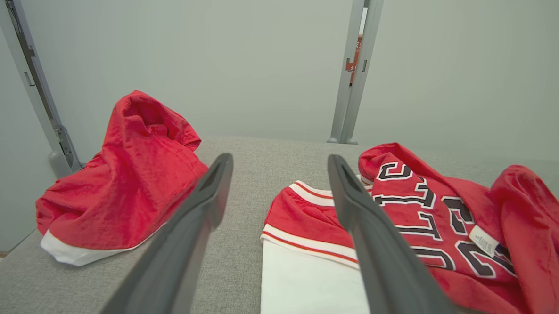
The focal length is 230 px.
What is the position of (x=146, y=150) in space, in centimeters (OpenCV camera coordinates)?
(-15.8, -0.8, 26.7)

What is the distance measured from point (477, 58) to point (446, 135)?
25.4 cm

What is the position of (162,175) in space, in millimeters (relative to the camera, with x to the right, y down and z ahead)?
(-136, 21, 263)

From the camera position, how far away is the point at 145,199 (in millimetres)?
248

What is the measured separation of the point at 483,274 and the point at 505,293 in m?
0.03

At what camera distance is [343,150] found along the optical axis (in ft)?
1.47

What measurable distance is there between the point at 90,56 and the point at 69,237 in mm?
732

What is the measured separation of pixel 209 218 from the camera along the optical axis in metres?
0.08

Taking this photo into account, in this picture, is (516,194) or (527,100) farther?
(527,100)

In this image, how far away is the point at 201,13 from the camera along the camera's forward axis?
24.42 inches

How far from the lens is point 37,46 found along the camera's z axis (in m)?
0.65

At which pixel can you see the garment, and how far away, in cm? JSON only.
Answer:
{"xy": [418, 208], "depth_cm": 23.2}

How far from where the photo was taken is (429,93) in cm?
72.1

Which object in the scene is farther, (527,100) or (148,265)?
(527,100)

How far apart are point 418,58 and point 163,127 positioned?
0.72 m

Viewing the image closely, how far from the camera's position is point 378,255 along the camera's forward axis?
66 millimetres

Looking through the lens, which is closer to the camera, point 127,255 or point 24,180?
point 127,255

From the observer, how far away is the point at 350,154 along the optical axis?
43.1cm
